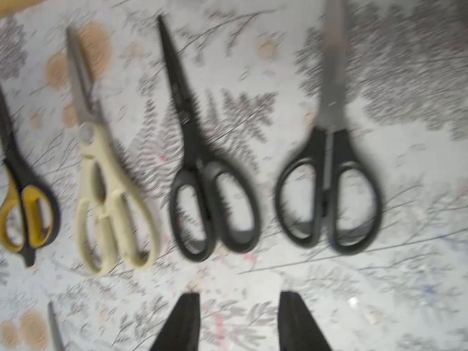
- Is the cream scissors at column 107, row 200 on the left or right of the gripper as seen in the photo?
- Left.
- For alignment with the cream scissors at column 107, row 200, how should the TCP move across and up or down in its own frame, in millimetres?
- Left 109 mm, down 70 mm.
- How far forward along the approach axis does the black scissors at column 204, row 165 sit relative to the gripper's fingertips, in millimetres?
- 127 mm.
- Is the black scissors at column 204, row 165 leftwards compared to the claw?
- Yes.
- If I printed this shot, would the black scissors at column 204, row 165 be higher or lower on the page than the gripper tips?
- Higher.
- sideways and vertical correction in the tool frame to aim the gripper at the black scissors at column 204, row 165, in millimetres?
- Left 26 mm, down 31 mm.
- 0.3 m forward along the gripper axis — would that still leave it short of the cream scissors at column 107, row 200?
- No.
